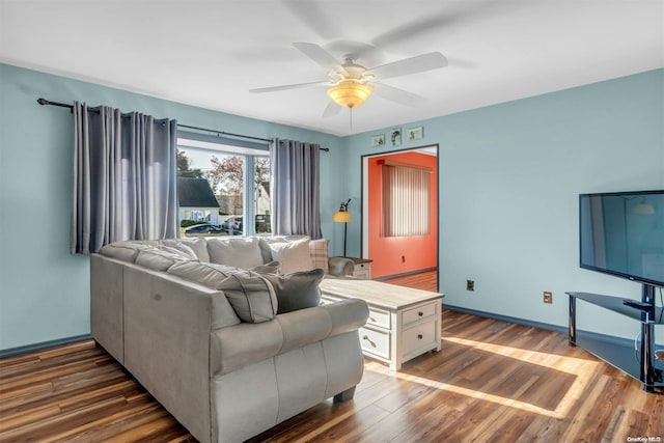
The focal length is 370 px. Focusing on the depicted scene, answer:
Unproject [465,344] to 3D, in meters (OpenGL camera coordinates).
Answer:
(1.20, -1.11, -3.30)

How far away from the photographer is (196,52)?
8.99 feet

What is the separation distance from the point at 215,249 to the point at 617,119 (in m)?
4.02

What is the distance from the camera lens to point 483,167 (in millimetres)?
4219

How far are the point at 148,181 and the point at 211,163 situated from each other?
96cm

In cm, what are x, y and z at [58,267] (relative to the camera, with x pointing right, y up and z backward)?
(-243, -41, -326)

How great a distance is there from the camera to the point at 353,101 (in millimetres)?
2725

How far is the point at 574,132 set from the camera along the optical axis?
3529mm

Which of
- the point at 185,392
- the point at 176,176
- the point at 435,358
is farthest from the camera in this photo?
the point at 176,176

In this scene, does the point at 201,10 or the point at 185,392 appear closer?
the point at 185,392

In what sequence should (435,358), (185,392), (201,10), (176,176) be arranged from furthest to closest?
(176,176) → (435,358) → (201,10) → (185,392)

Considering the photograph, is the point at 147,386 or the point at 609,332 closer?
the point at 147,386

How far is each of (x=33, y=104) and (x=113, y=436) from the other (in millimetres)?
2804

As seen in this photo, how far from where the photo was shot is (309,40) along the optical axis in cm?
253

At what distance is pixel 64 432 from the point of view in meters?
1.97

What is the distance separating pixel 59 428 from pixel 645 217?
13.2 feet

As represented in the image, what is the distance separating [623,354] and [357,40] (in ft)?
10.5

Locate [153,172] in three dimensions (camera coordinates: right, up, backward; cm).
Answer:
(-182, 50, -373)

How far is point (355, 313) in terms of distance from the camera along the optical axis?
2141 millimetres

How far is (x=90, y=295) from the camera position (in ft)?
10.6

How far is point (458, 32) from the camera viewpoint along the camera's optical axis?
244cm

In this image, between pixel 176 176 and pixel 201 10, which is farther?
pixel 176 176

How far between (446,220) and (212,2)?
3.49 m
